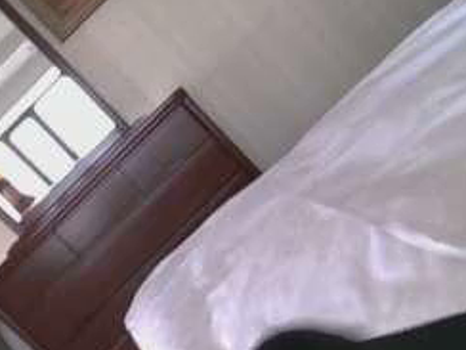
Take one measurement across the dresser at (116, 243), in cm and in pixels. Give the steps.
Real size ≈ 112.5 cm
Edges: (27, 343), (219, 130)
Size in pixels = sqrt((219 - 27)^2 + (343 - 130)^2) = 287 px
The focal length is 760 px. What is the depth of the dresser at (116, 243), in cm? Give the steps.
Distance = focal length * real size / size in pixels = 760 * 112.5 / 287 = 297.9 cm
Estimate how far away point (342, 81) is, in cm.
347.1
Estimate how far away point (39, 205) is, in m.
3.30
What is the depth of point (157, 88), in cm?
337.1
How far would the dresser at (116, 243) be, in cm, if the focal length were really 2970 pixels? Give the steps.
Distance = focal length * real size / size in pixels = 2970 * 112.5 / 287 = 1164.2 cm
